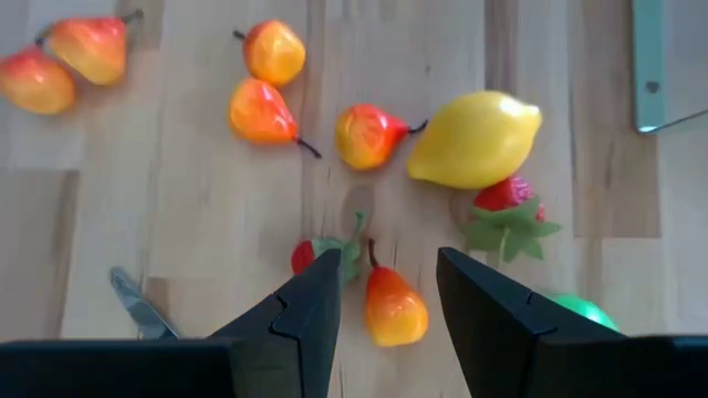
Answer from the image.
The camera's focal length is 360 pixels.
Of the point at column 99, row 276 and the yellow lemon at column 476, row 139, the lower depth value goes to the yellow lemon at column 476, row 139.
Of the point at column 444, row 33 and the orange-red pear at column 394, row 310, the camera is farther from the point at column 444, row 33.
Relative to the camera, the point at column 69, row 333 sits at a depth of 0.186 m.
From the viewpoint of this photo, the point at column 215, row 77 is 0.198 m away.
